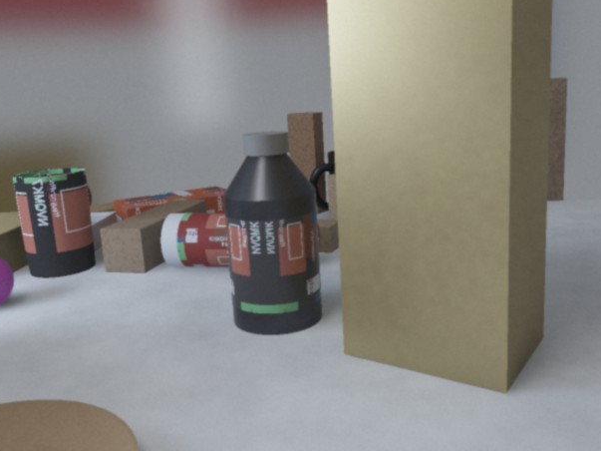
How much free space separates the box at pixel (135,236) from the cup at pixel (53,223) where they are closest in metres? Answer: 0.021 m.
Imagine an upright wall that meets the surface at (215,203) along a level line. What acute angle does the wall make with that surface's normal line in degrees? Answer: 90°.
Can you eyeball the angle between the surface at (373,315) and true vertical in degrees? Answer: 0°.
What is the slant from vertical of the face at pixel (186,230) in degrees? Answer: 34°.
